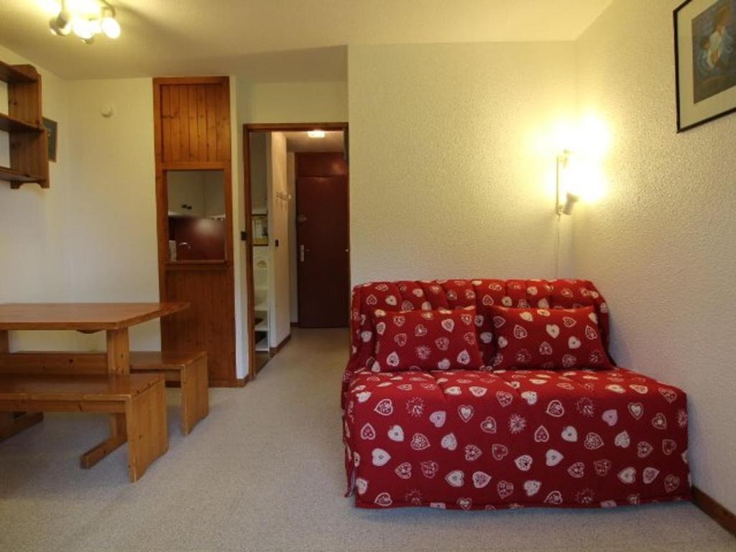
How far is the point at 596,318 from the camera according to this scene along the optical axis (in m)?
2.24

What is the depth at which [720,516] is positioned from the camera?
1.59 meters

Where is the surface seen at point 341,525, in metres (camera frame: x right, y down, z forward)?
(-0.10, 0.94, 1.62)

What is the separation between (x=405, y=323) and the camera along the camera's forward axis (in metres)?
2.12

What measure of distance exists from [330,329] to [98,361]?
136 inches

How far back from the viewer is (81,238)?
329cm

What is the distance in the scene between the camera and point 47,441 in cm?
236

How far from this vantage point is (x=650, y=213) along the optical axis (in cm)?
197

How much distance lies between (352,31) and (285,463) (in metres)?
2.39

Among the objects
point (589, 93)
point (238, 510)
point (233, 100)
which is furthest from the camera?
point (233, 100)

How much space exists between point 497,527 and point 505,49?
2.58 m

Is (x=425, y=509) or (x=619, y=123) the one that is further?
(x=619, y=123)

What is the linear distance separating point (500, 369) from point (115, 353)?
6.33 feet

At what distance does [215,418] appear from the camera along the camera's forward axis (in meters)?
2.66

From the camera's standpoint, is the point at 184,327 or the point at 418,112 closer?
the point at 418,112

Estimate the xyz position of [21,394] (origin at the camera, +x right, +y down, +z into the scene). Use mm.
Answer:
(-1547, 529, 1931)

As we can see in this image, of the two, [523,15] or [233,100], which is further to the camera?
[233,100]

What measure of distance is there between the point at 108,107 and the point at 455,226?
2699 millimetres

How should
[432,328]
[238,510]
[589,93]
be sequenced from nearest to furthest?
[238,510]
[432,328]
[589,93]

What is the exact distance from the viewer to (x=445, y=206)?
270cm

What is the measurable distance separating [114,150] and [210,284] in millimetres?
1235

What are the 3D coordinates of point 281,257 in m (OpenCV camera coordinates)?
(-0.96, -0.20, 4.80)

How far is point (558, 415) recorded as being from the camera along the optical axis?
5.45ft
